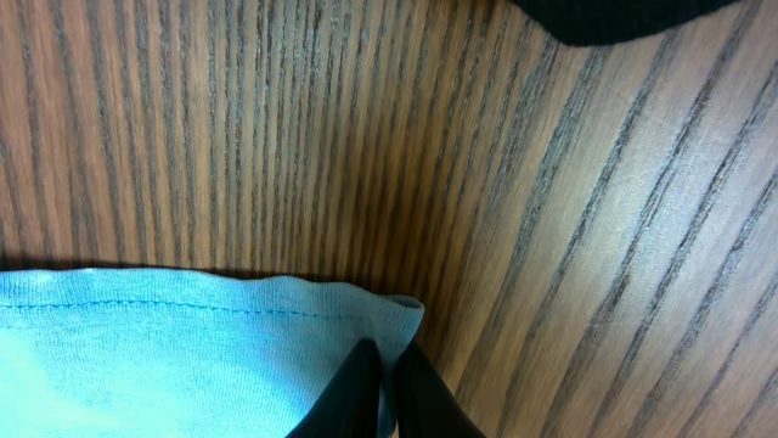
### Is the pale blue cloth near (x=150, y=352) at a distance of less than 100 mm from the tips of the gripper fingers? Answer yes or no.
yes

